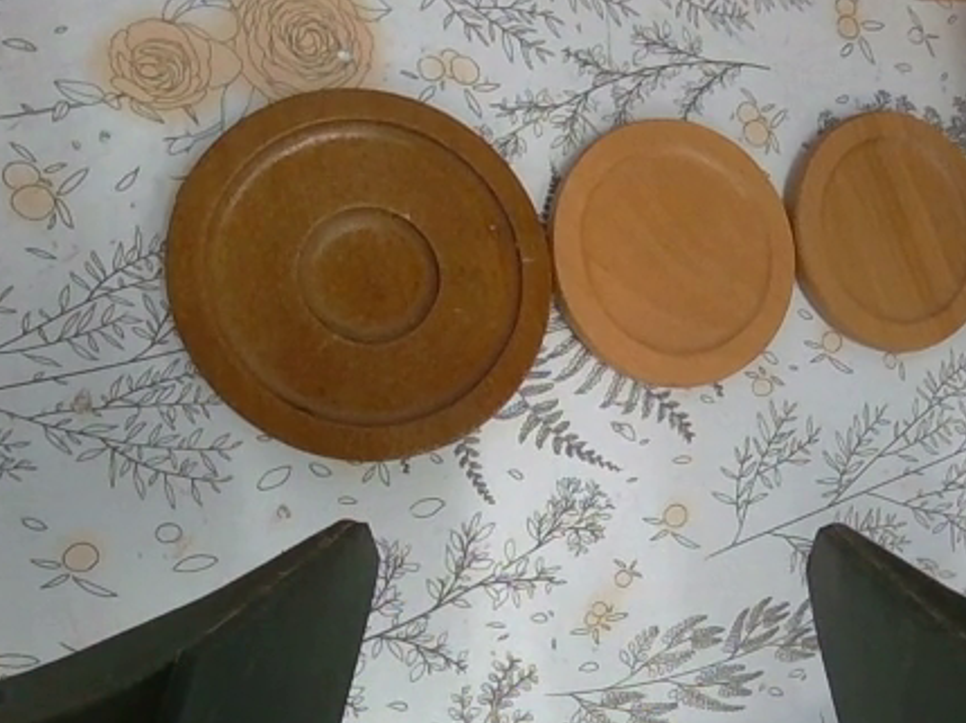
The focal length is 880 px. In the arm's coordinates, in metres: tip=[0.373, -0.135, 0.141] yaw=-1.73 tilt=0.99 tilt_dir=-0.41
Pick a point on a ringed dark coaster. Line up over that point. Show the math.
Ringed dark coaster: at (359, 260)
Going straight down, the gripper lands at: (446, 519)
Gap right in the image: about -0.027 m
Gap up in the image: about 0.077 m
Image right, in the arm's axes = (cos(yaw), sin(yaw)) = (cos(-1.73), sin(-1.73)) = (-0.159, -0.987)
Image up, in the arm's axes = (-sin(yaw), cos(yaw)) = (0.987, -0.159)
Move = gap right * image right + gap up * image up = -0.027 * (-0.159, -0.987) + 0.077 * (0.987, -0.159) = (0.080, 0.014) m
New position = tip + move = (0.373, -0.135) + (0.080, 0.014) = (0.453, -0.121) m
Length of the move = sqrt(0.080^2 + 0.014^2) = 0.081 m
Lined up before the move (within 0.02 m)? 0.081 >= 0.02, so no
